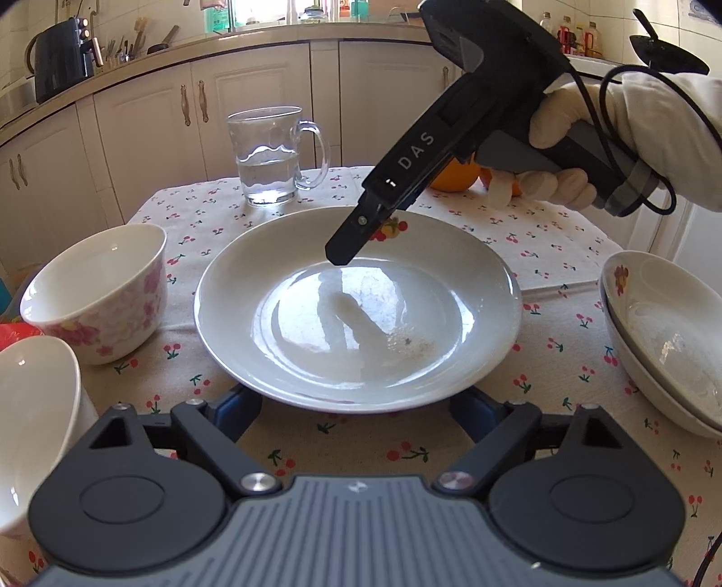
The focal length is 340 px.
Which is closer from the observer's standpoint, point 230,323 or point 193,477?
point 193,477

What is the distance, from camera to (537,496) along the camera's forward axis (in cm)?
5.0

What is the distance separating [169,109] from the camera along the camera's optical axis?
0.815 metres

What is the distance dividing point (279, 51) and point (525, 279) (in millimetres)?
983

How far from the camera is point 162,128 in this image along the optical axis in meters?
0.848

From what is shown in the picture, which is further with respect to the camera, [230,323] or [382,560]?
[230,323]

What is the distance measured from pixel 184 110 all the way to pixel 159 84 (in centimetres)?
13.7

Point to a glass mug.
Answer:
(270, 156)

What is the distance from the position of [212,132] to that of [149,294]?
0.981 m

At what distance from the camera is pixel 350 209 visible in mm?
229

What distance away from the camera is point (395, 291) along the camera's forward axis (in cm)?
20.4

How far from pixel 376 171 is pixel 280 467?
0.143m

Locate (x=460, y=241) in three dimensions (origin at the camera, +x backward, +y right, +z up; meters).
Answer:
(-0.202, 0.064, 0.039)

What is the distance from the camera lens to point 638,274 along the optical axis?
20.7 cm

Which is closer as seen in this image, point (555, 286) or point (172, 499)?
point (172, 499)

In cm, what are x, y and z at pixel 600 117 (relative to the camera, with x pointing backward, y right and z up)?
(-13.4, 14.1, 10.8)

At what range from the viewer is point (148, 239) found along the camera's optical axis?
0.194m

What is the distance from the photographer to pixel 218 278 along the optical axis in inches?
7.01

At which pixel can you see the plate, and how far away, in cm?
(356, 307), 19.5 cm
